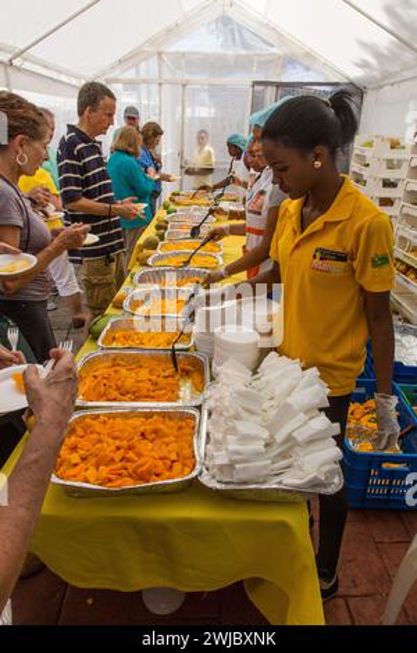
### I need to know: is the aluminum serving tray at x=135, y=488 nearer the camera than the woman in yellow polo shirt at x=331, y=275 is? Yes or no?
Yes.

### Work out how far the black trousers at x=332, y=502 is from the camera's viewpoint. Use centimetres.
Approximately 178.1 centimetres.

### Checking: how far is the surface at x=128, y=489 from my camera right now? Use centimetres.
139.4 centimetres from the camera.

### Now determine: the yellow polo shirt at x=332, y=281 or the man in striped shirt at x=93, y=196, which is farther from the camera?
The man in striped shirt is the farther one.

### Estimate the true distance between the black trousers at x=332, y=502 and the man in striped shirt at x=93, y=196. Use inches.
I get 83.7 inches.

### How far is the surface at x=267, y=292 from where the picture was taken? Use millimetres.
The camera is 2175 millimetres from the surface at x=267, y=292.

